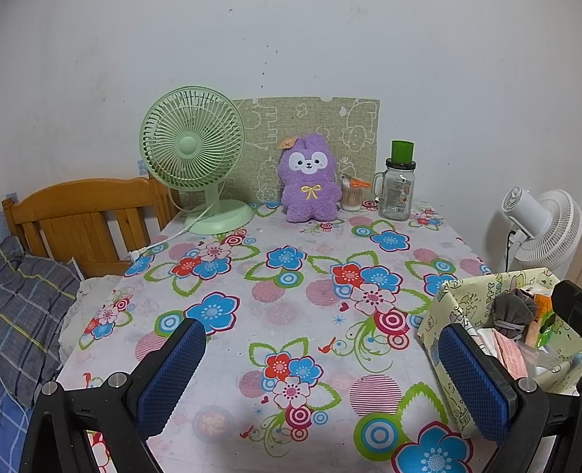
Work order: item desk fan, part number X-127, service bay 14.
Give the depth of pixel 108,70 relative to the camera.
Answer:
23.3 inches
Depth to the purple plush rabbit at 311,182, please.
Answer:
24.7 inches
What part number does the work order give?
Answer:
X-127
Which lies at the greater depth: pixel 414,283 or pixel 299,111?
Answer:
pixel 299,111
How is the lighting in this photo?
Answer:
Soft, even indoor light
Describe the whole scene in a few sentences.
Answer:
A table with a colorful floral cover stands against a pale wall, holding a green fan, a purple plush toy and a glass jar with a green lid. On the right is a patterned box full of assorted items, with a white fan behind it. A wooden headboard and plaid bedding are on the left, and black gripper fingers with dark blue pads reach in from the bottom corners.
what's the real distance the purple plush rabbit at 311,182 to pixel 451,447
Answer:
22.1 inches
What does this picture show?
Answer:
It shows a robot gripper's view of a flower-patterned table with a fan, a plush toy, a jar and a box of odds and ends.
